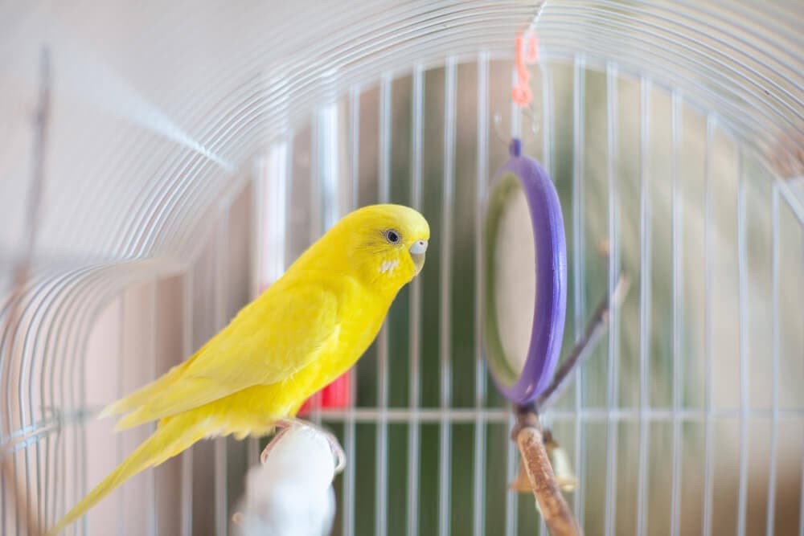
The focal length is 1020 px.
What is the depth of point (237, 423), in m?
0.448
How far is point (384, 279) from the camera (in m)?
0.436
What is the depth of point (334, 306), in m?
0.433
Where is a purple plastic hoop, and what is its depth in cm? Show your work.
Location: (546, 281)
Edges: (519, 141), (531, 399)
Span in the image = √((531 - 519)² + (399 - 141)²) = 258 px
Actual span ≈ 10.3 cm
Depth = focal length × actual span / span in the image = 1020 × 10.3 / 258 = 40.7 cm
